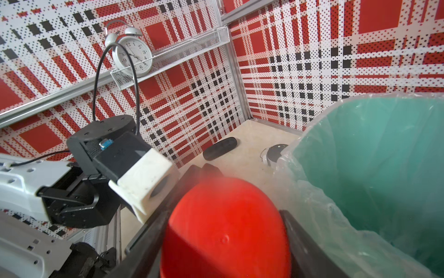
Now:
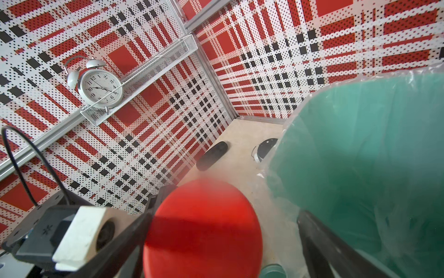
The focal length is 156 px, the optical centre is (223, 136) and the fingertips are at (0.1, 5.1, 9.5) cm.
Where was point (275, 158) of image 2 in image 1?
[298, 148]
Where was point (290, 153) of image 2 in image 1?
[311, 150]
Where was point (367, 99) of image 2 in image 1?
[398, 116]
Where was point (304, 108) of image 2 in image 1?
[332, 112]
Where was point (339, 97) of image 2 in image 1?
[369, 109]
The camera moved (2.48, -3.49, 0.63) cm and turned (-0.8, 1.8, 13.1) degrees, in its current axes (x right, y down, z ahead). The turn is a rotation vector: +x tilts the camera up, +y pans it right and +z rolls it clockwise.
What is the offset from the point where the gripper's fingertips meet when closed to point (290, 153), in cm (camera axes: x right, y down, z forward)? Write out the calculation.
Same point in image 1: (311, 150)
Lens distortion: small
With the camera's turn undone = (311, 150) rotated by (0.8, -1.8, -13.1) degrees = (305, 128)
Disparity in y = 128 - 153 = -25 px
Pixels from centre = 128 - 136 = -8 px
Depth = (focal length × move down - pixels from centre × move ahead) / disparity = (156 × (-3.49) - (-8) × 0.63) / (-25) = (-544.44 - (-5.04)) / (-25) = -539.4 / (-25) = 21.6 cm
Right of the camera ≈ 9.3 cm
Down from the camera ≈ 2.2 cm
Offset = (right, down, depth) - fingertips = (9.3, 2.2, 21.6) - (0.1, 5.1, 9.5) = (9.2, -2.9, 12.1) cm
Between the fingers? no
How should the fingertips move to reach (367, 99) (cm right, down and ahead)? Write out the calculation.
Same point in image 1: (398, 116)
Lens distortion: small
With the camera's turn undone = (398, 116) rotated by (0.8, -1.8, -13.1) degrees = (379, 77)
Disparity in y = 77 - 99 = -22 px
Pixels from centre = 77 - 136 = -59 px
Depth = (focal length × move down - pixels from centre × move ahead) / disparity = (156 × (-3.49) - (-59) × 0.63) / (-22) = (-544.44 - (-37.17)) / (-22) = -507.27 / (-22) = 23.1 cm
Right of the camera ≈ 21.5 cm
Down from the camera ≈ -5.2 cm
Offset = (right, down, depth) - fingertips = (21.5, -5.2, 23.1) - (0.1, 5.1, 9.5) = (21.4, -10.3, 13.6) cm
Between the fingers? no
